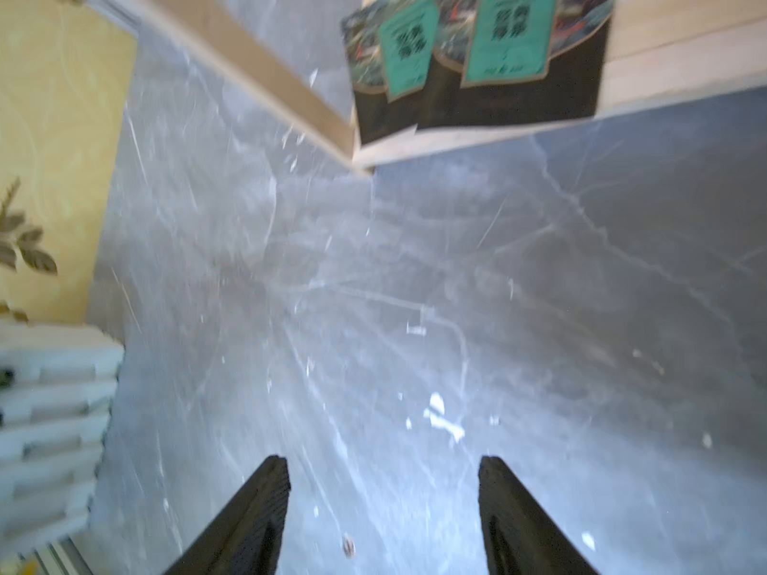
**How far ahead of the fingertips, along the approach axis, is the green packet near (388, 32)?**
Only counting the approach direction, the green packet near (388, 32) is forward of the fingertip plane by 16.7 cm.

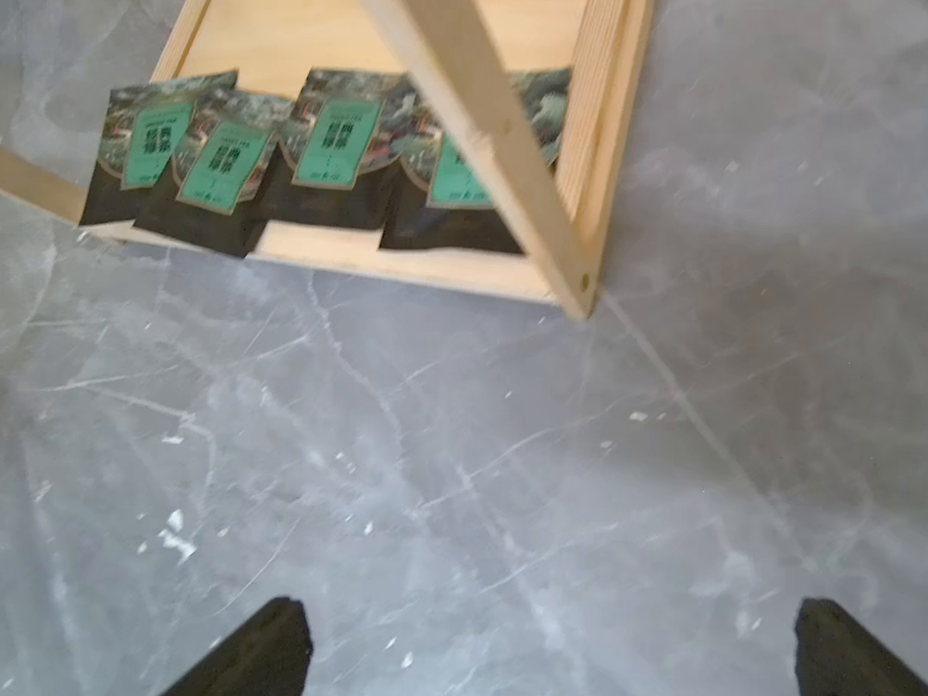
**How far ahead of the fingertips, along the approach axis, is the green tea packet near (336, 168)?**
Only counting the approach direction, the green tea packet near (336, 168) is forward of the fingertip plane by 20.9 cm.

